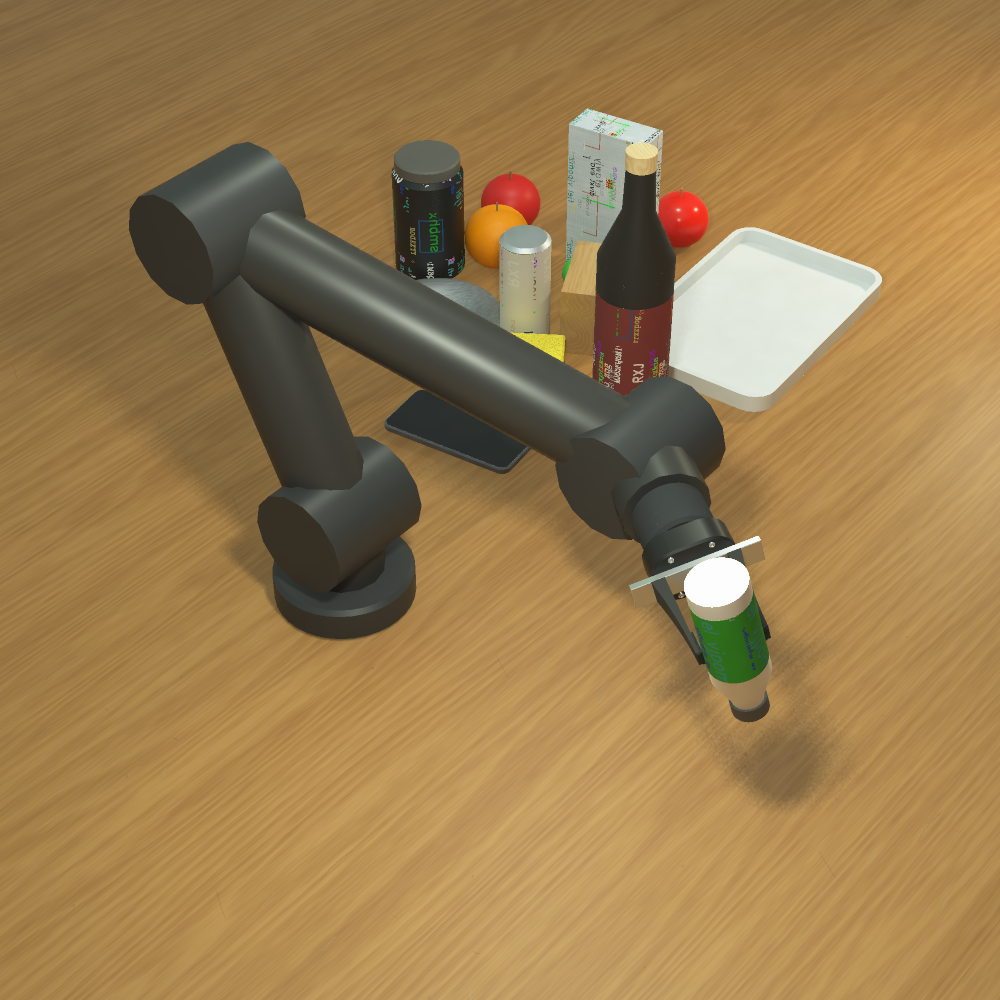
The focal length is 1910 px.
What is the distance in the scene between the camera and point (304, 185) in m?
2.285

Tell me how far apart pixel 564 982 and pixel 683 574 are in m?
0.322

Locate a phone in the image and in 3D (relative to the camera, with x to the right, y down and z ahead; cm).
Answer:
(454, 433), at (-4.6, -6.7, 190.7)

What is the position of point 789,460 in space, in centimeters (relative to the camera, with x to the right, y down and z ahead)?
(28.6, -3.9, 188.6)

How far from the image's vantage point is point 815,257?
214.1cm

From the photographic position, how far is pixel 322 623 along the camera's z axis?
5.516ft

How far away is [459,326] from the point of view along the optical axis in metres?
1.553

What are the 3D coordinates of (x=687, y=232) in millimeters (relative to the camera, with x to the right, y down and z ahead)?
(211, -301, 2142)

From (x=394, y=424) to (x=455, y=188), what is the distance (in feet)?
0.981

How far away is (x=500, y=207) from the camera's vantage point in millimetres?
2120

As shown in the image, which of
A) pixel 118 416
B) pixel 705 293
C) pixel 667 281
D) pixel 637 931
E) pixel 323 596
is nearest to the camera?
pixel 637 931

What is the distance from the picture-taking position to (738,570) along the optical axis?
4.521ft

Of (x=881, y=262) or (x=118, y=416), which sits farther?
(x=881, y=262)

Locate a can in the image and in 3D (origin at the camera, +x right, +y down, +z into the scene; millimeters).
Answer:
(525, 280), at (26, -225, 1954)

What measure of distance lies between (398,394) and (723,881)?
68.8 centimetres

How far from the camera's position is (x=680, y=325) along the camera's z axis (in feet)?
6.747

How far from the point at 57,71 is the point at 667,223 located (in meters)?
0.887

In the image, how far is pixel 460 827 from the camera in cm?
153.2

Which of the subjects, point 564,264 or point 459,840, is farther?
point 564,264
